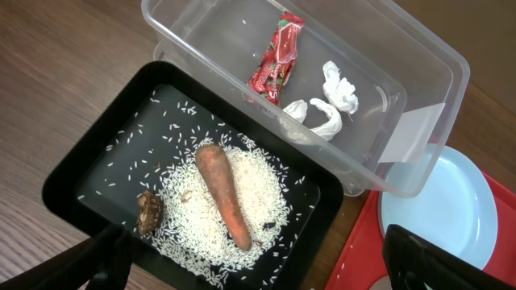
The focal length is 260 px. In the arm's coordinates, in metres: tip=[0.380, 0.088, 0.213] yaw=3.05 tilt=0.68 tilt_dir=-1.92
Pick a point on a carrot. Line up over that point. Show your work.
Carrot: pixel (222, 193)
Where the gripper would land: (219, 211)
Offset right in the image ≈ 0.001 m
Offset up in the image ≈ 0.019 m
Image right, in the arm's axes = (cos(yaw), sin(yaw)) = (cos(3.05), sin(3.05)) = (-0.996, 0.091)
Image up, in the arm's axes = (-sin(yaw), cos(yaw)) = (-0.091, -0.996)
Move = offset right × image right + offset up × image up = 0.001 × (-0.996, 0.091) + 0.019 × (-0.091, -0.996) = (-0.003, -0.019) m
Goal = tip + move = (0.380, 0.088) + (-0.003, -0.019) = (0.377, 0.069) m
Distance to move = √((-0.003)² + (-0.019)²) = 0.019 m
Lined up to begin with (within 0.02 m)? 0.019 < 0.02, so yes
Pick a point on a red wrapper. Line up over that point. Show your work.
Red wrapper: pixel (276, 56)
Where the gripper would land: (219, 211)
Offset right in the image ≈ 0.064 m
Offset up in the image ≈ 0.195 m
Image right, in the arm's axes = (cos(yaw), sin(yaw)) = (cos(3.05), sin(3.05)) = (-0.996, 0.091)
Image up, in the arm's axes = (-sin(yaw), cos(yaw)) = (-0.091, -0.996)
Move = offset right × image right + offset up × image up = 0.064 × (-0.996, 0.091) + 0.195 × (-0.091, -0.996) = (-0.081, -0.188) m
Goal = tip + move = (0.380, 0.088) + (-0.081, -0.188) = (0.299, -0.100) m
Distance to move = √((-0.081)² + (-0.188)²) = 0.205 m
Lined up to begin with (within 0.02 m)? 0.205 ≥ 0.02, so no
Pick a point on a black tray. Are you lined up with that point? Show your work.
Black tray: pixel (81, 161)
Where the gripper would land: (219, 211)
Offset right in the image ≈ -0.147 m
Offset up in the image ≈ 0.051 m
Image right, in the arm's axes = (cos(yaw), sin(yaw)) = (cos(3.05), sin(3.05)) = (-0.996, 0.091)
Image up, in the arm's axes = (-sin(yaw), cos(yaw)) = (-0.091, -0.996)
Move = offset right × image right + offset up × image up = -0.147 × (-0.996, 0.091) + 0.051 × (-0.091, -0.996) = (0.142, -0.064) m
Goal = tip + move = (0.380, 0.088) + (0.142, -0.064) = (0.522, 0.024) m
Distance to move = √(0.142² + (-0.064)²) = 0.156 m
Lined up (within 0.02 m)? 0.156 ≥ 0.02, so no
